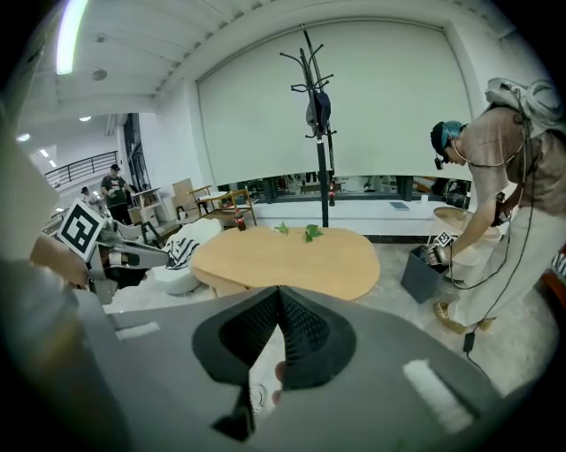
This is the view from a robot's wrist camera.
### How far is the coffee table @ x=287, y=256 away from the point at x=199, y=142?
1. 2.0 metres
2. 1.3 metres
1

### How far is the point at x=309, y=144 away from the point at x=295, y=218?
1. 3.3 metres
2. 0.8 metres
3. 2.0 metres
4. 1.3 metres
2

### How far is the point at x=317, y=220 away from the point at x=244, y=131?
1. 0.6 metres
2. 1.4 metres
3. 0.3 metres
2

